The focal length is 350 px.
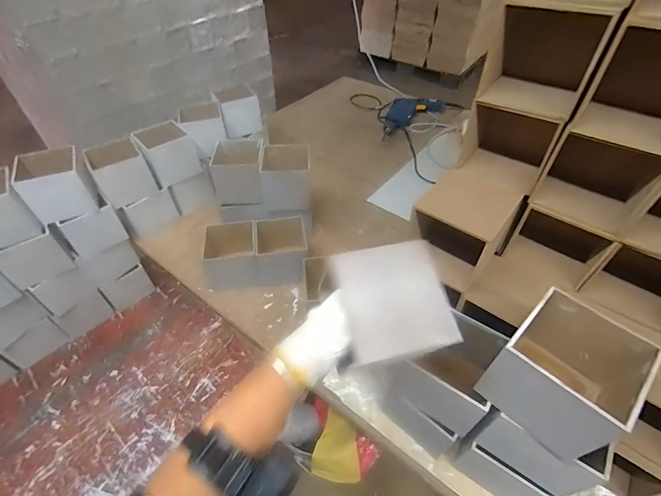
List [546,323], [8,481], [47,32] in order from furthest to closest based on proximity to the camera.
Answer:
[47,32] > [8,481] > [546,323]

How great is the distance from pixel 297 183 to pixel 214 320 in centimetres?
44.9

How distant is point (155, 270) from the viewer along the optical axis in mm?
1043

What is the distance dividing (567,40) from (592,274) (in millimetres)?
314

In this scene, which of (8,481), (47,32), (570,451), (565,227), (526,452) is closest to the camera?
(570,451)

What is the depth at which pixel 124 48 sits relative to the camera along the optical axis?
4.484ft

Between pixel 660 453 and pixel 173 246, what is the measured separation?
99.8cm

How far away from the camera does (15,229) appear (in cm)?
69.6

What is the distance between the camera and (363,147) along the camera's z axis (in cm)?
121.0

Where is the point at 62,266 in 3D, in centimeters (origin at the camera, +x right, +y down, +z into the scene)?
(-61.4, 4.1, 79.5)

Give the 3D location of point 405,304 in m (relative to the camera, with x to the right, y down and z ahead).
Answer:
(0.076, 0.057, 0.348)

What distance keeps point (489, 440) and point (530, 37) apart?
56.2cm

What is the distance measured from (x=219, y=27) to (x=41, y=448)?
171.6 cm

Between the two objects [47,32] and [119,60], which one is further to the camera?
[119,60]

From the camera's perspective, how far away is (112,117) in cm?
143.3

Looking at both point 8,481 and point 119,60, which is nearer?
point 8,481

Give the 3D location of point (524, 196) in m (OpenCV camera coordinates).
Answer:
(0.274, -0.073, 0.490)

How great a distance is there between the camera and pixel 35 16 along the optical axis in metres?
1.160

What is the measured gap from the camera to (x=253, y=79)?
1.912m

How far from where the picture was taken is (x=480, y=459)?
20.95 inches

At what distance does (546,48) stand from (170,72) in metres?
1.565

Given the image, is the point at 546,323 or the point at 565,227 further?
the point at 565,227

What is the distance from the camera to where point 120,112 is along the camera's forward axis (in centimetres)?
144.6
